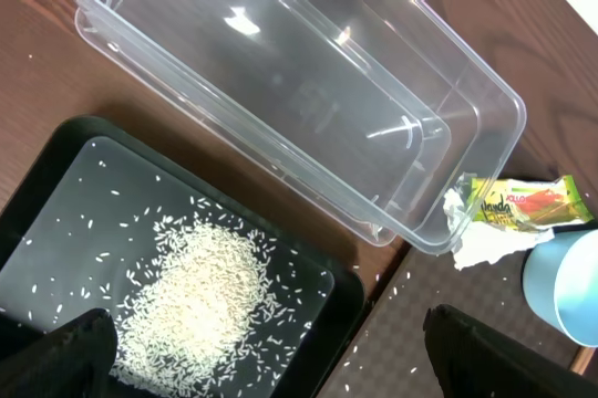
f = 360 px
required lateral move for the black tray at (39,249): Left
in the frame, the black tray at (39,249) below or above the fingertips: Above
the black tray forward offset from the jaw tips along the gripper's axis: 16cm
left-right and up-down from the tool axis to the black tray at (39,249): 17cm left; 8cm down
